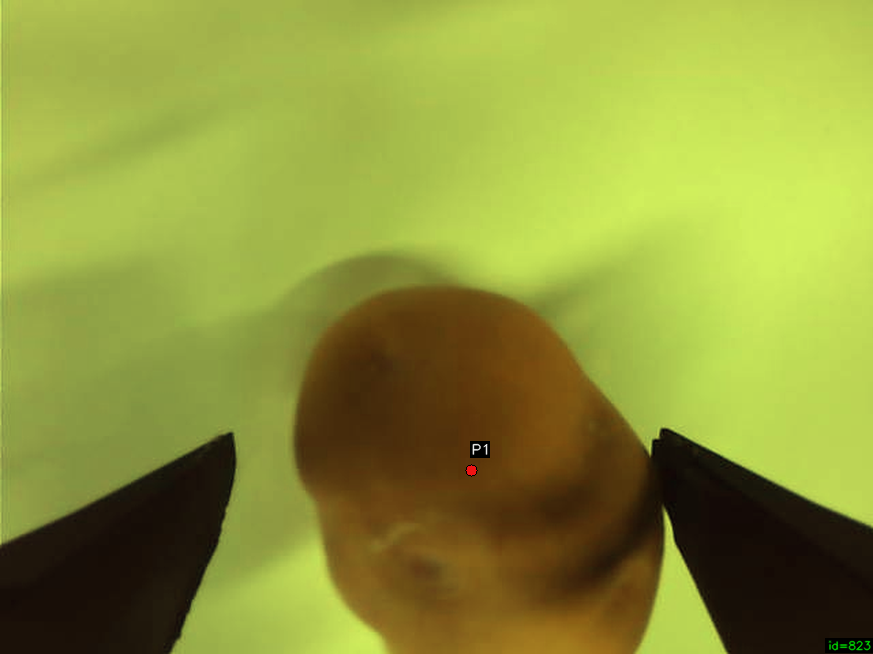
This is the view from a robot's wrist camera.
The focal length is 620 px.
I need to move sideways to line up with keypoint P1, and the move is 0.4 cm right.
